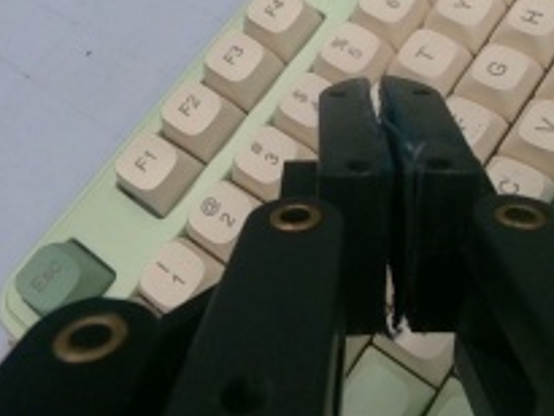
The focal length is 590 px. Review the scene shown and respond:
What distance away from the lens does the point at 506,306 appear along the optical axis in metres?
0.066

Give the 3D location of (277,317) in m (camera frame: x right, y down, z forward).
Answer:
(0.000, 0.011, 0.063)

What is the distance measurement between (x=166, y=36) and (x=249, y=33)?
76mm

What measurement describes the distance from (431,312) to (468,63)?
90 millimetres

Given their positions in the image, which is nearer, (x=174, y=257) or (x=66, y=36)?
(x=174, y=257)

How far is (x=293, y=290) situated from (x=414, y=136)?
37 mm

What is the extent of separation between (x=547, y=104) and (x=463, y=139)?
0.203ft

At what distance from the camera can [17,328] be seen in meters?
0.165

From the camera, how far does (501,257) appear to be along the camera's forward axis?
0.225 feet

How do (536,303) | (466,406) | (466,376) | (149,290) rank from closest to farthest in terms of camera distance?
(536,303) < (466,376) < (466,406) < (149,290)

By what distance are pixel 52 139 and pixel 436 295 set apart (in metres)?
0.185

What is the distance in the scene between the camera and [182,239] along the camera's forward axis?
0.156m

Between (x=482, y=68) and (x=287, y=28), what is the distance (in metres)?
0.056

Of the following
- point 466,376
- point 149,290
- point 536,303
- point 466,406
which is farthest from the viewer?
point 149,290

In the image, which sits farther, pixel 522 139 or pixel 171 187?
pixel 171 187

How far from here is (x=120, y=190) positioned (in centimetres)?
17.1

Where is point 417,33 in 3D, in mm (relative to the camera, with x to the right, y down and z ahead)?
(39, -48, 155)

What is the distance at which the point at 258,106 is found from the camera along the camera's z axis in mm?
167

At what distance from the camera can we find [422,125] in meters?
0.094

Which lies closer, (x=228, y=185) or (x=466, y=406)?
(x=466, y=406)

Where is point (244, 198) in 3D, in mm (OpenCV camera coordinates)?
(-8, -3, 150)

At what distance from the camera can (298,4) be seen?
0.167 meters

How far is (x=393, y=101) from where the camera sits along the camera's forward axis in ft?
0.340
